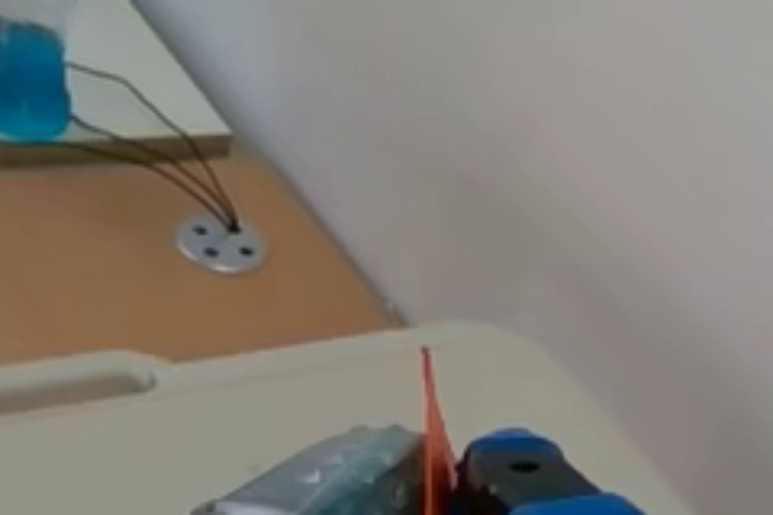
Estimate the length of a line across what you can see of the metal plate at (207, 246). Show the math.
Real size ~ 7.1 cm
Edges: (175, 238), (264, 252)
Size in the image = sqrt((264 - 175)**2 + (252 - 238)**2) = 90 px
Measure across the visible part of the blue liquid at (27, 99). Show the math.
Real size ~ 9.2 cm
Edges: (27, 24), (27, 140)
Size in the image = 140 - 24 = 116 px
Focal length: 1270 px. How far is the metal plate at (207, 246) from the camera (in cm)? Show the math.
Distance = focal length * real size / size in the image = 1270 * 7.1 / 90 = 100.2 cm
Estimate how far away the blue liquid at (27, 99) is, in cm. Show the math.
Distance = focal length * real size / size in the image = 1270 * 9.2 / 116 = 100.7 cm
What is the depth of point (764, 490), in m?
0.794
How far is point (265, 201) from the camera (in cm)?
109.8
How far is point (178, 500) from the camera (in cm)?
53.1
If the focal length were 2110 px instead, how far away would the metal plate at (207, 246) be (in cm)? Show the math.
Distance = focal length * real size / size in the image = 2110 * 7.1 / 90 = 166.5 cm
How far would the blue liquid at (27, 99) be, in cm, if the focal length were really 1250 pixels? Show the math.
Distance = focal length * real size / size in the image = 1250 * 9.2 / 116 = 99.1 cm
